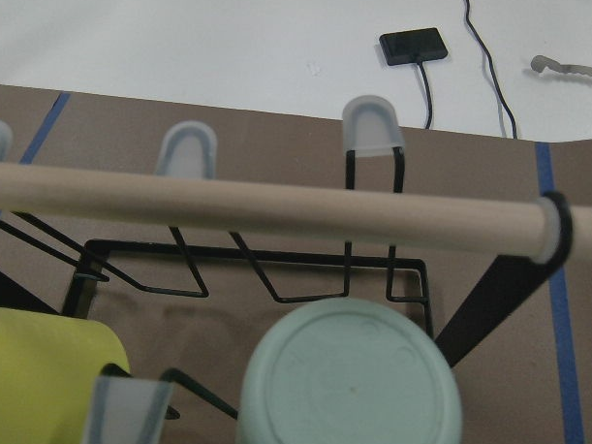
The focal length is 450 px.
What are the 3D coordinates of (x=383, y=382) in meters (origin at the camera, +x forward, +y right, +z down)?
(0.115, 0.022, 0.041)

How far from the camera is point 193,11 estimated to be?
0.62 meters

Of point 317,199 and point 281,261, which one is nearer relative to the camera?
point 317,199

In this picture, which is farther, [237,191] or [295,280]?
[295,280]

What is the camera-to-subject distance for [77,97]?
0.40 metres

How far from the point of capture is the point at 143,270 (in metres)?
0.31

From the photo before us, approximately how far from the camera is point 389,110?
0.515ft

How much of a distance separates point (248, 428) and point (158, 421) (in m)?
0.02

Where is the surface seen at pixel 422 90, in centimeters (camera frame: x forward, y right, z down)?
(52.0, 14.7, -15.2)

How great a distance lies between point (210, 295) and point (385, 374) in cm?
19.6

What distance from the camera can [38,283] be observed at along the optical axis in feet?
1.00

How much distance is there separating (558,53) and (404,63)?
0.19 meters

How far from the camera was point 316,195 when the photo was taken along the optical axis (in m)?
0.12

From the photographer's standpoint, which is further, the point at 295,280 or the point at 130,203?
the point at 295,280

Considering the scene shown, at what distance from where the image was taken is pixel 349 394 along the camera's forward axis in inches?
4.49

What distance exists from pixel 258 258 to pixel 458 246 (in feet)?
0.67

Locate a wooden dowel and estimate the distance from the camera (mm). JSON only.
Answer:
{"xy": [258, 206], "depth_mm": 118}

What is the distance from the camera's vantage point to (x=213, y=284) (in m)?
0.30
